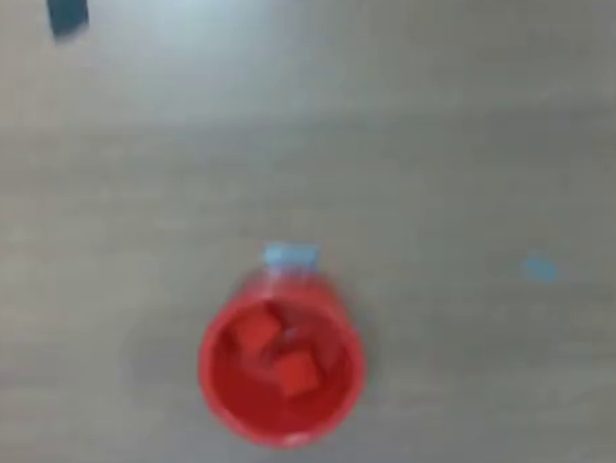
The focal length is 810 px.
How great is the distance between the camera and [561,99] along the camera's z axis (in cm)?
49.5

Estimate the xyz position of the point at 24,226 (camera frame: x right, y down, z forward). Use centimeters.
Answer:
(-17.9, -0.3, 52.1)

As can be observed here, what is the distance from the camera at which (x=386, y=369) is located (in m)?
0.55

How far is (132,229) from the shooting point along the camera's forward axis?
1.709ft

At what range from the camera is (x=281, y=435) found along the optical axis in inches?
19.11

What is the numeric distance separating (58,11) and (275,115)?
0.463 ft

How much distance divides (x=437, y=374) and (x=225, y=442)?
0.497 feet

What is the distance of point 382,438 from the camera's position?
0.56m

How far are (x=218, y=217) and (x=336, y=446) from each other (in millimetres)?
178

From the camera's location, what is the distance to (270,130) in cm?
50.2

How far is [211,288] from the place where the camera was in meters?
0.53

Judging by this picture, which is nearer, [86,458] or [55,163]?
[55,163]

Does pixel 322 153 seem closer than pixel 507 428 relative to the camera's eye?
Yes

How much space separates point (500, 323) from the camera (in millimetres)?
535

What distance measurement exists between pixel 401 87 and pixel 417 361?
0.595ft

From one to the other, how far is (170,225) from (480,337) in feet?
0.70

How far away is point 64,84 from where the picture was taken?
496mm

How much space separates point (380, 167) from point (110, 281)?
0.619ft

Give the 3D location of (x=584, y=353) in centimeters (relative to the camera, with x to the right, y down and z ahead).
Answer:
(18.2, 8.0, 54.1)

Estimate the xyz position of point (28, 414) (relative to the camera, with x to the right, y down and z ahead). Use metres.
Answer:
(-0.187, 0.122, 0.555)
